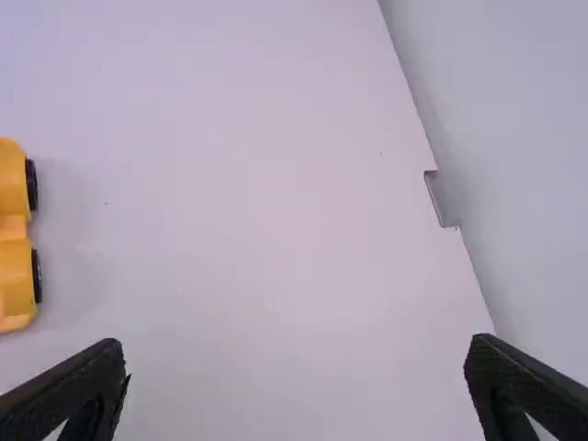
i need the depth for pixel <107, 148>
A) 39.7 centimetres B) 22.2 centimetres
B)
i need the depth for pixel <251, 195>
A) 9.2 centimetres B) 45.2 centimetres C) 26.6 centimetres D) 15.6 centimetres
C)
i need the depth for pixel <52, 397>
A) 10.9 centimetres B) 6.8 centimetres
B)
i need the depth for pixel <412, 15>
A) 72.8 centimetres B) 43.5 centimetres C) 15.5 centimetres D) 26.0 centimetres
B)
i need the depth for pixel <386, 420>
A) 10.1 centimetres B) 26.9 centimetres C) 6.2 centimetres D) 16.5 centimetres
B)
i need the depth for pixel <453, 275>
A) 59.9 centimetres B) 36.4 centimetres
B)
